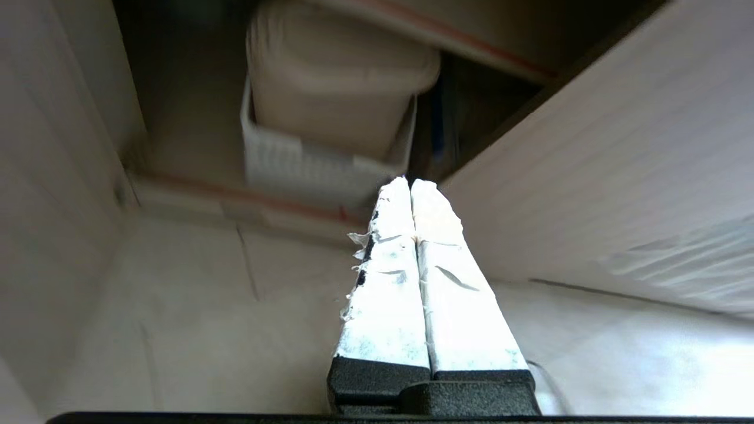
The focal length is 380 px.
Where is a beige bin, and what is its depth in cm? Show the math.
Position in the image: (339, 72)
Edges: (247, 51), (407, 106)
Size in the image = √((407 - 247)² + (106 - 51)²) = 169 px
Actual size ≈ 22.3 cm
Depth = focal length · actual size / size in the image = 380 · 22.3 / 169 = 50.1 cm
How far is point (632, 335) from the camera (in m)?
1.03
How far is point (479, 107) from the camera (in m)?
0.70
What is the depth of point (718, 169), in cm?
39.9
